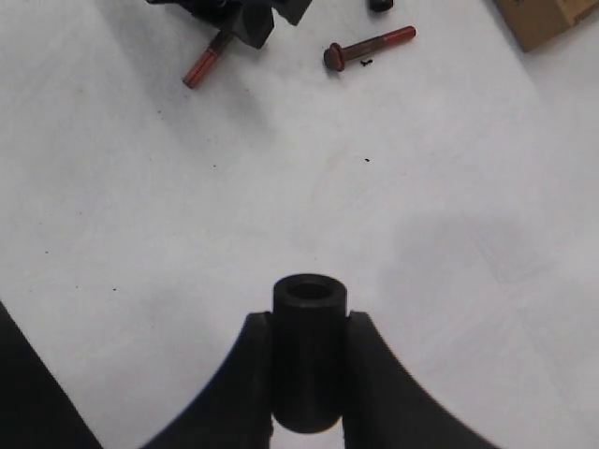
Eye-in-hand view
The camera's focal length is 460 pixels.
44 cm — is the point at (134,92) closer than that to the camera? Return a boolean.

True

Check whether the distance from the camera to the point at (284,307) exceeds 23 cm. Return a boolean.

False

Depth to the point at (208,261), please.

Its depth is about 33.2 cm.

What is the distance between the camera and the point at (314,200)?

It's 34.7 cm away.

